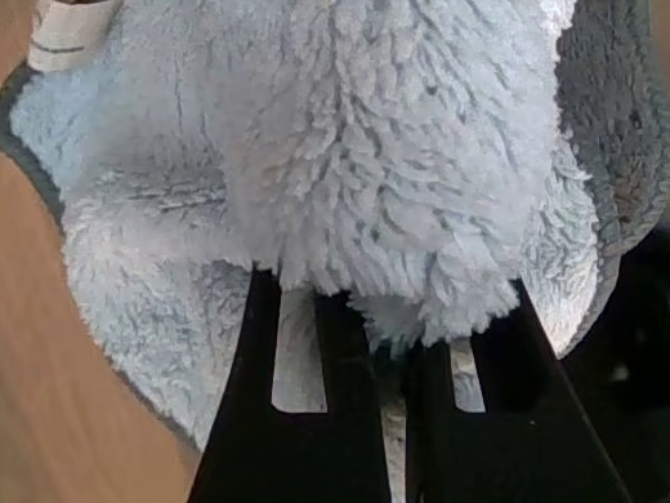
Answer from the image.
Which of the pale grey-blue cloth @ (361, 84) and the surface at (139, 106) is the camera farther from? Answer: The surface at (139, 106), by depth.
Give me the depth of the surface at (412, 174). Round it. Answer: Estimated at 10 cm.
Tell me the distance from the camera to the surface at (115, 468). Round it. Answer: Estimated at 58 cm.
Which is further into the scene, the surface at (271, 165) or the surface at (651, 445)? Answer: The surface at (651, 445) sits farther back.
